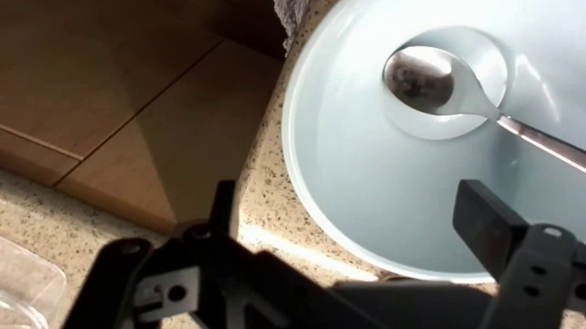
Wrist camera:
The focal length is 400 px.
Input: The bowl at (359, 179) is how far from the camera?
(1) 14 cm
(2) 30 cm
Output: 2
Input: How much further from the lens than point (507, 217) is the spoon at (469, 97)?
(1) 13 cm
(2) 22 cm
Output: 1
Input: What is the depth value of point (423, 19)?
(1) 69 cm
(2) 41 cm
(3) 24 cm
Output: 3
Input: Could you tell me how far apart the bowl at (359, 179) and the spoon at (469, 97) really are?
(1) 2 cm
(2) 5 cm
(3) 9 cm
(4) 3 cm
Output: 3
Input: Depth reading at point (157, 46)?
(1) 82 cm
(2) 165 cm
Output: 1
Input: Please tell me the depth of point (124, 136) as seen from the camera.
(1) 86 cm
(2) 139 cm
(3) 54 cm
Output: 3
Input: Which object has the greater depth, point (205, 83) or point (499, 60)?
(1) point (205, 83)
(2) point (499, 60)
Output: 1
